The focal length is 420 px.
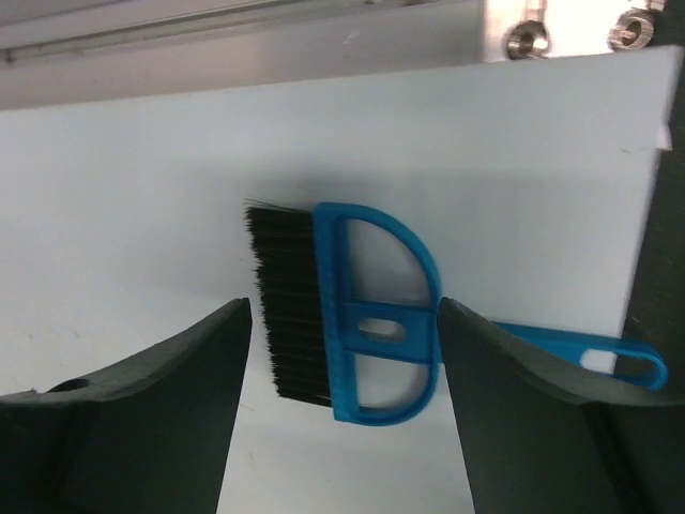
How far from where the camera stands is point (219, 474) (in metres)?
0.114

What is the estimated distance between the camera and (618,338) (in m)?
0.147

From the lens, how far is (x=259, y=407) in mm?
230

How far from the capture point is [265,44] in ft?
0.519

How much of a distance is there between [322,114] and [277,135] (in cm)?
2.1

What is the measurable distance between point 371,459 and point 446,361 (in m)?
0.110

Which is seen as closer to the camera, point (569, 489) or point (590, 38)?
point (569, 489)

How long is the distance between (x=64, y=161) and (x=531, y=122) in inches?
8.27

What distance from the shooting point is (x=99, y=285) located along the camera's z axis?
233 mm

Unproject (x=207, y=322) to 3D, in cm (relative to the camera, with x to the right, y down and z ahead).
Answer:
(-3.9, 1.8, 11.7)

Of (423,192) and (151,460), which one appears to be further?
(423,192)

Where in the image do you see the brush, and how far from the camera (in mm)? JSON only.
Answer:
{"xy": [353, 321], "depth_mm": 177}

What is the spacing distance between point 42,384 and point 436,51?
13.32 inches

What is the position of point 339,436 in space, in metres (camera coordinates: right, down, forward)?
(-0.004, 0.092, 0.219)

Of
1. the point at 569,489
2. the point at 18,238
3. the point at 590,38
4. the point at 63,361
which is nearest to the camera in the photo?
the point at 569,489

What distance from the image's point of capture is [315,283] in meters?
0.175

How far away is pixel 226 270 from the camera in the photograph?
0.197m

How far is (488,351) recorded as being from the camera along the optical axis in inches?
3.78
